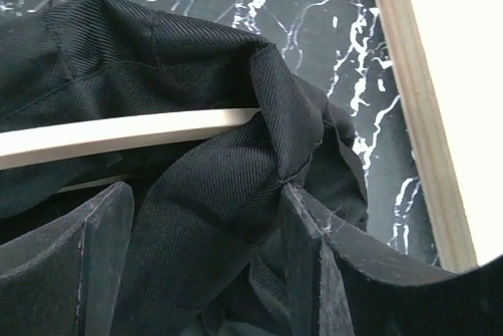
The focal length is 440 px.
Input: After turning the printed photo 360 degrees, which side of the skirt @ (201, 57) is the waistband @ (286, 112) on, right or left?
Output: Right
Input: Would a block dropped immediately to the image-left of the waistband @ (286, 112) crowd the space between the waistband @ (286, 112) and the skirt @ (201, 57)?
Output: Yes
